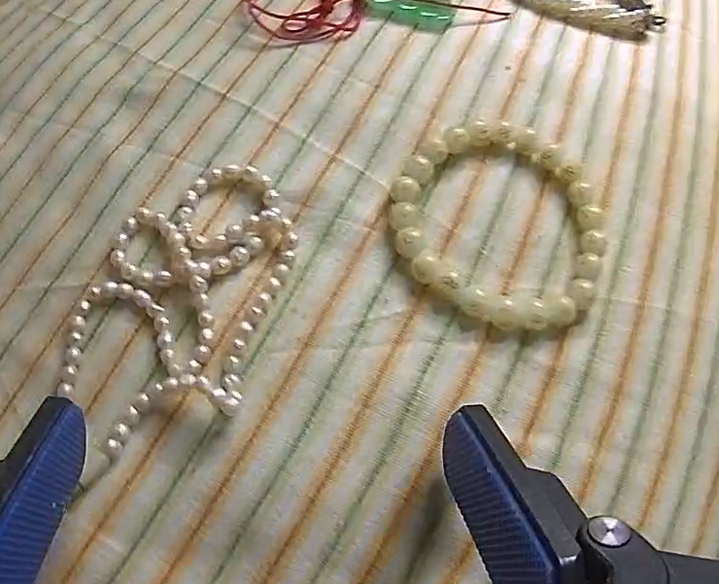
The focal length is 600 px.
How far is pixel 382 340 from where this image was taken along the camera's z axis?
14.1 centimetres

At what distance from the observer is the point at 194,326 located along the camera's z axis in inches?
5.46

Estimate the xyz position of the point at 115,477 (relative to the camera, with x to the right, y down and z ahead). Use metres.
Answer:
(-0.054, 0.043, 0.124)

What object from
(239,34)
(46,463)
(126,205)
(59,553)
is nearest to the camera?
(46,463)

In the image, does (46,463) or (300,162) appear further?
(300,162)

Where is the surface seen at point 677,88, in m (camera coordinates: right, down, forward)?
(0.115, -0.067, 0.181)

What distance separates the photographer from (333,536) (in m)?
0.124

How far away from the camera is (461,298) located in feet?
0.471

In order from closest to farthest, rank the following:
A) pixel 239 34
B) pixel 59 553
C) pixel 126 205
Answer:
pixel 59 553 < pixel 126 205 < pixel 239 34

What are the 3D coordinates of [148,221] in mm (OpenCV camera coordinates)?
(-54, -18, 146)

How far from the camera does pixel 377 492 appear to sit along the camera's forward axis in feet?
0.420

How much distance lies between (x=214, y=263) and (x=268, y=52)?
7.2cm

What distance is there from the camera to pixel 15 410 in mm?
127

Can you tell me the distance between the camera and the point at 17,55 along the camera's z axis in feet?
0.551

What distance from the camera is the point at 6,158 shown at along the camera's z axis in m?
0.153

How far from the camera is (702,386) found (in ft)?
0.466

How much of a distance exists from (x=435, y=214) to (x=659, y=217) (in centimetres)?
7.0

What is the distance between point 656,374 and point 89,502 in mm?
142

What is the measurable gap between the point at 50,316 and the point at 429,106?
12.0 cm

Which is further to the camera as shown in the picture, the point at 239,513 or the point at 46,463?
the point at 239,513

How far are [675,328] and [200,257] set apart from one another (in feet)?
0.421

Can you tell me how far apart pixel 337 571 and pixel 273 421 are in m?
0.037

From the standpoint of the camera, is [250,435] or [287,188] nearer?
[250,435]
